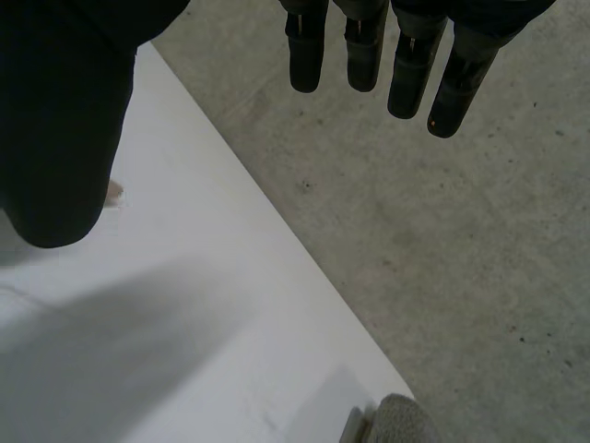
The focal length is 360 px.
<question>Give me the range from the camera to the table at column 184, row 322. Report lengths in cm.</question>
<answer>That's 30.8cm.</answer>
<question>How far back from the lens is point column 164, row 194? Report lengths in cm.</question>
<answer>Maybe 40.9cm.</answer>
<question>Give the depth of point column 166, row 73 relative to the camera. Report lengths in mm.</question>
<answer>Somewhere near 698mm.</answer>
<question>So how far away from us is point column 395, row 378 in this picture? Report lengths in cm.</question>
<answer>It's about 63.6cm away.</answer>
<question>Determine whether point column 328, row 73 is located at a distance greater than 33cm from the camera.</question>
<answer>yes</answer>
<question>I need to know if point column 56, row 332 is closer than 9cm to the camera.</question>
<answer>no</answer>
